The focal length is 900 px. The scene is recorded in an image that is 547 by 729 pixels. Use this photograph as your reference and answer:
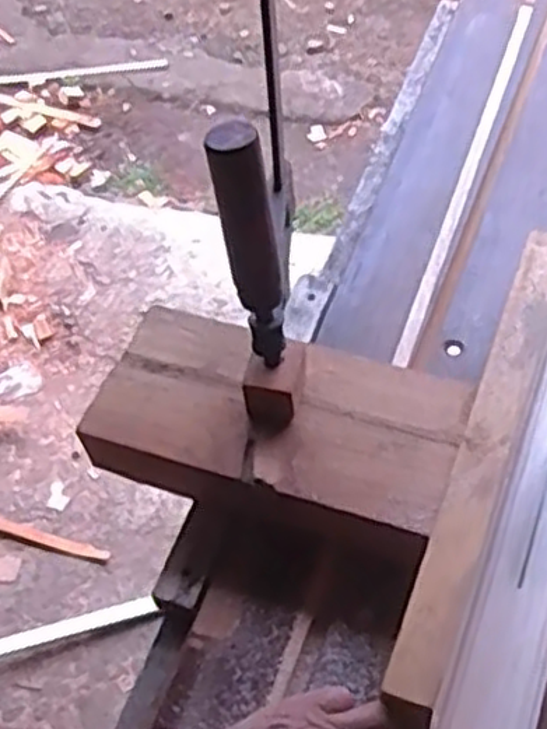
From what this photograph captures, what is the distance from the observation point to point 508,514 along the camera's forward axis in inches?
22.53

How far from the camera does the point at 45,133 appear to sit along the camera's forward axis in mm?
2334

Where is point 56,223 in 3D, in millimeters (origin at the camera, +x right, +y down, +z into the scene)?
(-479, -310, 2015)

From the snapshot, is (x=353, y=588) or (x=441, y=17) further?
(x=441, y=17)

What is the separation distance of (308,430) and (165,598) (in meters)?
0.146

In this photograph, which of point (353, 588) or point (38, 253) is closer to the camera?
point (353, 588)

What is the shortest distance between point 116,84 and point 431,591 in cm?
220.0

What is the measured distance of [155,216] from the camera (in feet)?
6.766

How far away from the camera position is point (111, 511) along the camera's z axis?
1.538 m

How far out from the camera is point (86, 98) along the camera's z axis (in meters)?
2.437

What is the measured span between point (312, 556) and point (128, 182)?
1757 mm

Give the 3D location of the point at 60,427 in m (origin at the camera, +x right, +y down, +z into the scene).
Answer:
(-0.394, 0.118, 1.664)

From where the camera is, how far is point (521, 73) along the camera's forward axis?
888 mm

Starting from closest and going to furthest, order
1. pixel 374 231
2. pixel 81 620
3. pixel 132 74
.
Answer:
pixel 374 231 < pixel 81 620 < pixel 132 74

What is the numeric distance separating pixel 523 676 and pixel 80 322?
1448 mm

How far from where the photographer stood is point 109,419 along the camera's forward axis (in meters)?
0.605

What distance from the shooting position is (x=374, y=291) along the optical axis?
0.739 meters

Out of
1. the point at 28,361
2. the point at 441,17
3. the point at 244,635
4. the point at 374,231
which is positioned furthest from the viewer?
the point at 28,361

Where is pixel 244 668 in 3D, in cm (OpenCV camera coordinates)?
(-1.8, 18.9, 54.7)

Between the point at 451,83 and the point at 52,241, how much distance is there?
1.267 metres

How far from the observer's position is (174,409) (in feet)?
2.010

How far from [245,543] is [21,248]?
1511 millimetres

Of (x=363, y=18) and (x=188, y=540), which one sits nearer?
(x=188, y=540)
